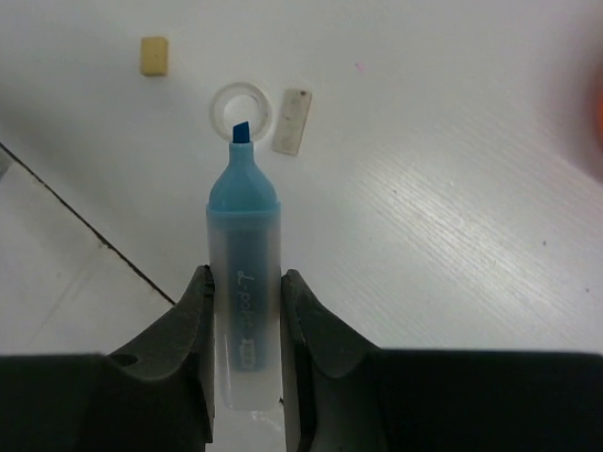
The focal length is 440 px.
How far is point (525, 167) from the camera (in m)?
0.330
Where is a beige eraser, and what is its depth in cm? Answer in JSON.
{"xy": [153, 46], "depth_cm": 38.2}
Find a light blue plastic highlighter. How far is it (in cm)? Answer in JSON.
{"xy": [244, 206], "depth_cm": 12.9}
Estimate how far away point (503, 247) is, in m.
0.334
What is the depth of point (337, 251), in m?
0.361
